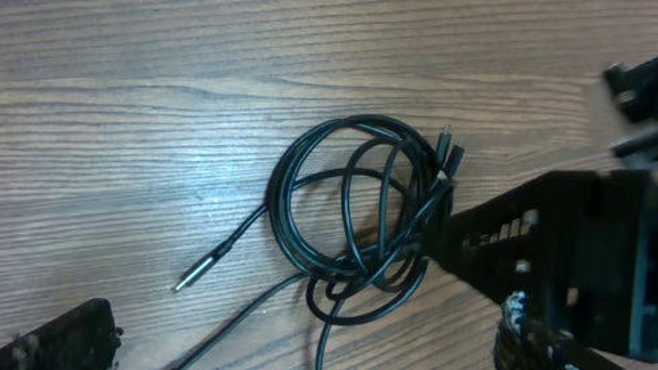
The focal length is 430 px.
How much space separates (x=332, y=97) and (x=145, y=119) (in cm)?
13.4

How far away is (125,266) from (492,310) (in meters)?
0.277

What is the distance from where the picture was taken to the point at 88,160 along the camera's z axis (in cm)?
25.9

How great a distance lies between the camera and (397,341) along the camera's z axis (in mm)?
321

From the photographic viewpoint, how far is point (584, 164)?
0.419 m

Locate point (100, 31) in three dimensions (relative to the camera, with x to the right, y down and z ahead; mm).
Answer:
(-149, -100, 272)

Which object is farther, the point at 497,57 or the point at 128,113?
the point at 497,57

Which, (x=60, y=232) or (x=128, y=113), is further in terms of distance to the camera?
(x=128, y=113)

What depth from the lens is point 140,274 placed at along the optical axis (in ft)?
0.860

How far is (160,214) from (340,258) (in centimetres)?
12.5

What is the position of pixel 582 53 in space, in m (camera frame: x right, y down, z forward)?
(0.256, -0.133, 0.441)

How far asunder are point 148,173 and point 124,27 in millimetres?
100

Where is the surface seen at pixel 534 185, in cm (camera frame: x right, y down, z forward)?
(8.8, 0.0, 18.8)

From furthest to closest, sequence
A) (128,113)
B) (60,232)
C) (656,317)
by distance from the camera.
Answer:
(128,113)
(60,232)
(656,317)

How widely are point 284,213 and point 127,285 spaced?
0.350 feet

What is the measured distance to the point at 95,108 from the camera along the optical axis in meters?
0.265

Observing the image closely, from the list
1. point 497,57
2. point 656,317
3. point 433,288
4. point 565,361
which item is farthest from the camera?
point 497,57

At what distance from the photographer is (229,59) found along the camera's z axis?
0.989 ft

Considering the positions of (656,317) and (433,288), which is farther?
(433,288)

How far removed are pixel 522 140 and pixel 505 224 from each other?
22.2cm

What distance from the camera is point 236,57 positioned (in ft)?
0.997

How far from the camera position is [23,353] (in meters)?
0.067

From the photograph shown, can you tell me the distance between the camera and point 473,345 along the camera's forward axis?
345 millimetres
